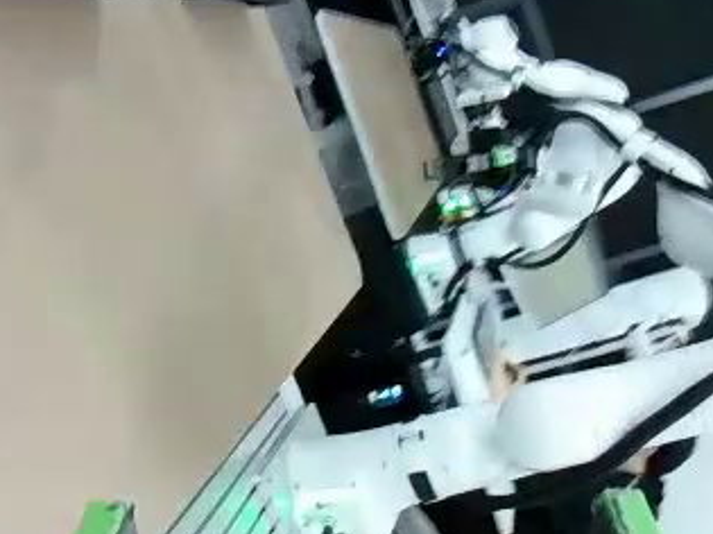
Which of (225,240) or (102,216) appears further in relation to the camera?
(225,240)

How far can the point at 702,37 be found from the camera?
4183 mm

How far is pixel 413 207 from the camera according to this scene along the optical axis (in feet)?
7.177

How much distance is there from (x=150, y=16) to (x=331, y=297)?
1.385ft

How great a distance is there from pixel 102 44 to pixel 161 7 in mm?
155

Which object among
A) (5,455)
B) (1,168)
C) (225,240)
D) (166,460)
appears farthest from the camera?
(225,240)

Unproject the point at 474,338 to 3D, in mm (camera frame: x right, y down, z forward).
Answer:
(352, 213, 2436)

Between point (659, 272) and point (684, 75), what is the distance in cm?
113.4

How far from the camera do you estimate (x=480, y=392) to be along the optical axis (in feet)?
7.563

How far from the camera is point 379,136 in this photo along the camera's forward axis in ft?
6.662

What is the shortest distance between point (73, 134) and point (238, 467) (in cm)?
49.0

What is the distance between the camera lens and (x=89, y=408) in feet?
1.651

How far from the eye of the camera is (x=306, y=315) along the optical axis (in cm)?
92.9

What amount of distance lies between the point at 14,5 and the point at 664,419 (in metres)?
0.790

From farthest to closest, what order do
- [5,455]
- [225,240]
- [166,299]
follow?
[225,240]
[166,299]
[5,455]

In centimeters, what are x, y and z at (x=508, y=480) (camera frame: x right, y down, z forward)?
(18.7, 26.3, 97.7)

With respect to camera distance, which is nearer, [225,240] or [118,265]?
[118,265]

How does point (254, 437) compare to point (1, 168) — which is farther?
point (254, 437)

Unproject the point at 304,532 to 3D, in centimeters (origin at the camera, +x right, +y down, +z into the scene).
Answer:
(-6.6, 33.4, 99.5)

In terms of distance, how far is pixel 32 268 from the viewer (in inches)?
19.29

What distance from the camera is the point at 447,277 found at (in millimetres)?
2135

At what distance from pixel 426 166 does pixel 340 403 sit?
0.826 metres

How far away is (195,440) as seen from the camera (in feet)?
2.016
